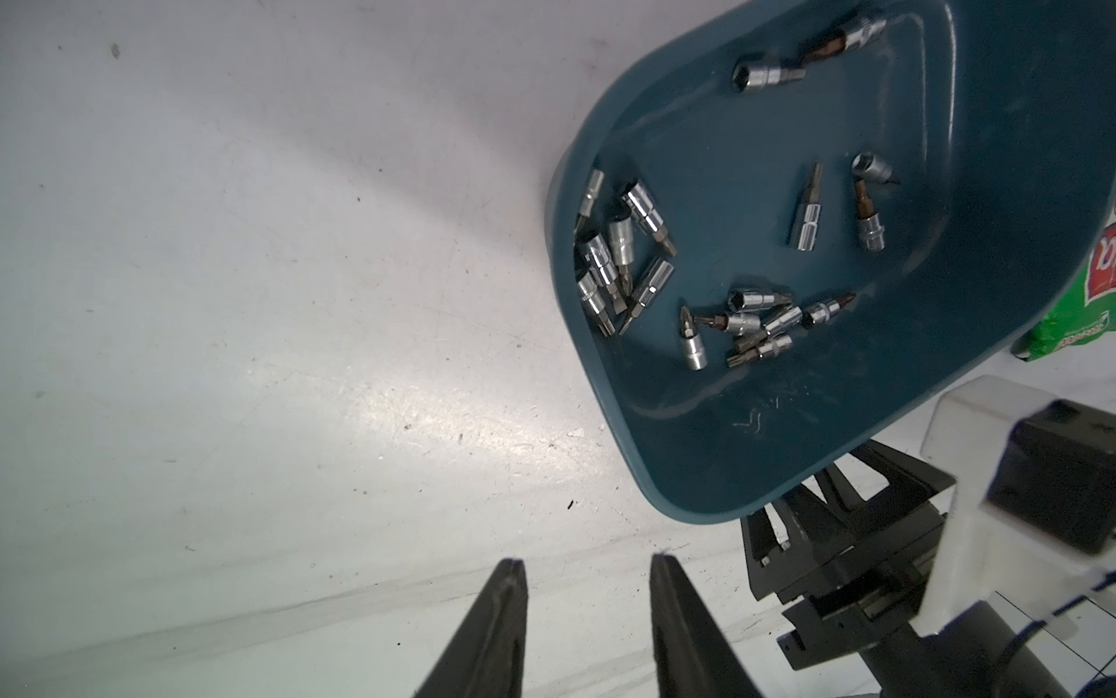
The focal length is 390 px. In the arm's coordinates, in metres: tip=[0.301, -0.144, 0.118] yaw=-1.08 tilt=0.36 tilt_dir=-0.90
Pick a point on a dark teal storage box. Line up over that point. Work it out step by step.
Dark teal storage box: at (978, 95)
Where the gripper would land: (490, 377)
Offset right in the picture ≈ 0.243 m
Offset up in the picture ≈ 0.114 m
Picture right, in the arm's axes = (cos(yaw), sin(yaw)) = (cos(-1.08), sin(-1.08)) = (0.471, -0.882)
Picture up, in the arm's axes = (-sin(yaw), cos(yaw)) = (0.882, 0.471)
Move = offset right × picture right + offset up × picture up = 0.243 × (0.471, -0.882) + 0.114 × (0.882, 0.471) = (0.215, -0.161) m
Goal = tip + move = (0.301, -0.144) + (0.215, -0.161) = (0.516, -0.305) m
Distance to move = √(0.215² + (-0.161)²) = 0.269 m
Lined up to begin with (within 0.02 m)? 0.269 ≥ 0.02, so no
